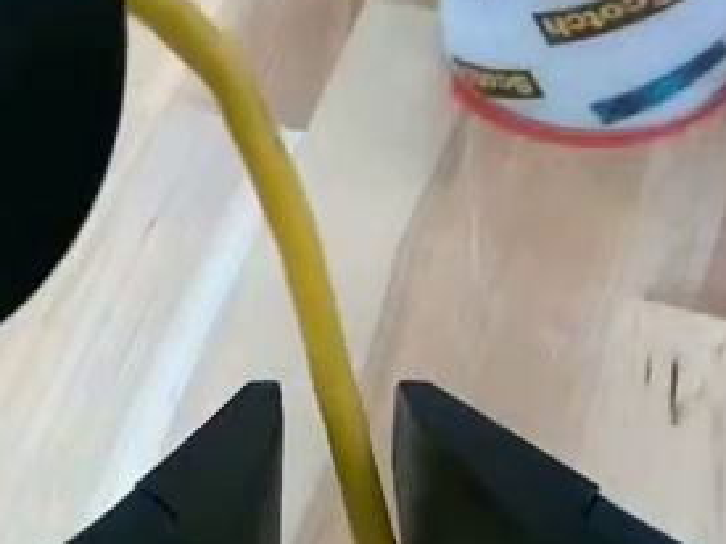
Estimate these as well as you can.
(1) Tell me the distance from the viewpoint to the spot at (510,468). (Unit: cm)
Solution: Somewhere near 8.0cm.
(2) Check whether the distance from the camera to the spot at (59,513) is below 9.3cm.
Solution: no
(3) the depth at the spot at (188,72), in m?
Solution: Its depth is about 0.253m.
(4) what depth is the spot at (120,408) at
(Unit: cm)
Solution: Roughly 20.0cm from the viewpoint.
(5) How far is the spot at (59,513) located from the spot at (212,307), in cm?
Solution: I'd say 6.1cm.
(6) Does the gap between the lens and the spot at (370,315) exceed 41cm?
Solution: no
